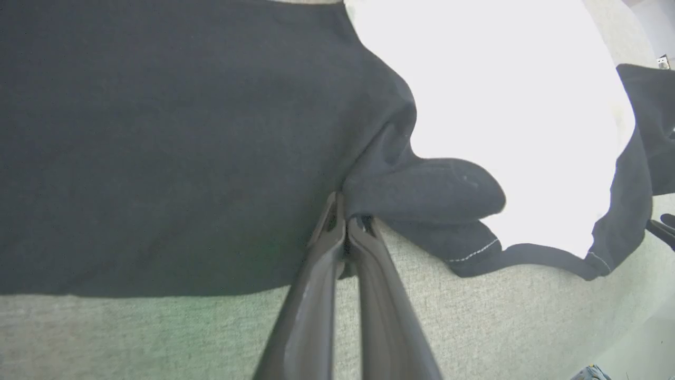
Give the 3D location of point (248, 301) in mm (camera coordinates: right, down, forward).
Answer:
(-37, 51, 110)

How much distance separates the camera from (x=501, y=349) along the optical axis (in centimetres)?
16.4

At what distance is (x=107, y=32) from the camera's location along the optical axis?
102 mm

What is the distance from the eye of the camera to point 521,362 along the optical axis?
175 millimetres

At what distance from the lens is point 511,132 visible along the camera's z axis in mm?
190

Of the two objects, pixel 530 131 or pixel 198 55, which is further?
pixel 530 131

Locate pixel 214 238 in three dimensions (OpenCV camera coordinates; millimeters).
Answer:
(-52, 25, 112)

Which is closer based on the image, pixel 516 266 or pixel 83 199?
pixel 83 199

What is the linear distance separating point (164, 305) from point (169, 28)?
11.5 cm

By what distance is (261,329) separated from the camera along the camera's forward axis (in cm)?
10.9

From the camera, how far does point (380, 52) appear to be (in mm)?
153

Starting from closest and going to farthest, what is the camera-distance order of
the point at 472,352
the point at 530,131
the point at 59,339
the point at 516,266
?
the point at 59,339, the point at 472,352, the point at 516,266, the point at 530,131

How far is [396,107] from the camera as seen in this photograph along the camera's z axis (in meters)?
0.148

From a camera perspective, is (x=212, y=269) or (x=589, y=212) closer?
(x=212, y=269)

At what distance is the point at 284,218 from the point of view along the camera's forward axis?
12.5 centimetres

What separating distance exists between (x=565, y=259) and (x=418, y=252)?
14.6cm

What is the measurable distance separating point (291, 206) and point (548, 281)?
205mm

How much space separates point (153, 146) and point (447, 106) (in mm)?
166

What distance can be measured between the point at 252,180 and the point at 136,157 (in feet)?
0.152

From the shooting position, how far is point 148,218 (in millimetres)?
103

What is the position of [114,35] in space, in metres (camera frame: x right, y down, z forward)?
(-0.090, -0.060, 0.103)

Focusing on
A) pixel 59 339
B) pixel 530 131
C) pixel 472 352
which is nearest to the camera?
pixel 59 339

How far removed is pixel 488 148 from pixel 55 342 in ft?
0.792
